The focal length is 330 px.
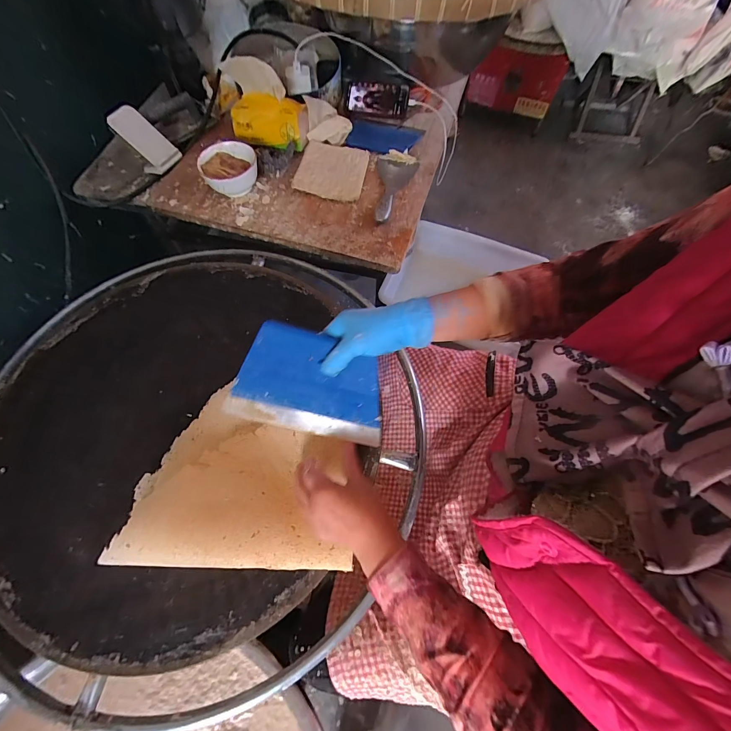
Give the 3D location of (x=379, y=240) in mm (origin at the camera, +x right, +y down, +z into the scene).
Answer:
(30, -252, 662)

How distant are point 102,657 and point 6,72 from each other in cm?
108.7

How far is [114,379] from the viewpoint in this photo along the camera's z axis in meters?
0.520

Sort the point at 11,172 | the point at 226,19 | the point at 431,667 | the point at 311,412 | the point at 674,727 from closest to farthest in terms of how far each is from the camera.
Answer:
1. the point at 674,727
2. the point at 431,667
3. the point at 311,412
4. the point at 11,172
5. the point at 226,19

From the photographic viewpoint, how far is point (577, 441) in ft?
0.697

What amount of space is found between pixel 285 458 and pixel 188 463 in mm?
129

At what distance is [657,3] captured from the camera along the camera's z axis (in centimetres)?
106.7

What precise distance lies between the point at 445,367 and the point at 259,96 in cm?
71.0

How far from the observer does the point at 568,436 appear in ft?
0.712

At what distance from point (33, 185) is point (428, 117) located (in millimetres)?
929

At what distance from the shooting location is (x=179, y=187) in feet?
2.423

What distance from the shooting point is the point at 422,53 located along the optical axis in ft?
2.542

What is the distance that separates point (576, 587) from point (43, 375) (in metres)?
0.715

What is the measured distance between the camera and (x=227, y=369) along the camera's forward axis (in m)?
0.520

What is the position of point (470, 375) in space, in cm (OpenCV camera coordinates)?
(19.8, 1.9, 61.7)

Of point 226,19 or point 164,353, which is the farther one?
point 226,19

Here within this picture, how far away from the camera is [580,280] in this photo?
338 millimetres

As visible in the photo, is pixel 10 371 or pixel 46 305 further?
pixel 46 305

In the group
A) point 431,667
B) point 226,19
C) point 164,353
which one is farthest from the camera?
point 226,19

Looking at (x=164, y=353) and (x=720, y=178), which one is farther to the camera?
(x=720, y=178)

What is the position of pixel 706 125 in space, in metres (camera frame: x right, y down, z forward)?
(1.412, -0.992, 1.354)

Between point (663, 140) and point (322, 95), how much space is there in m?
1.595

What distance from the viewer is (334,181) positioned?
0.715 meters
